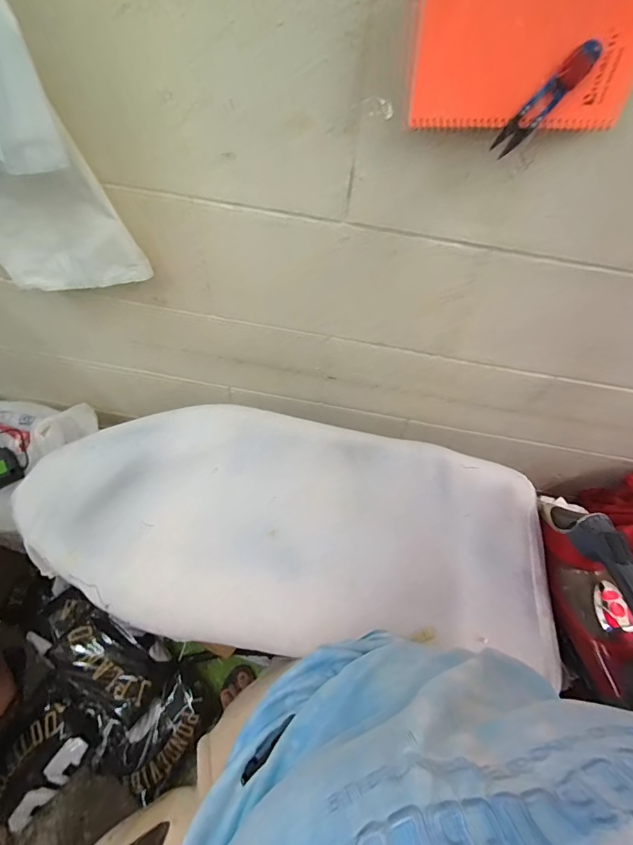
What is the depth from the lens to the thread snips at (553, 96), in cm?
38.0
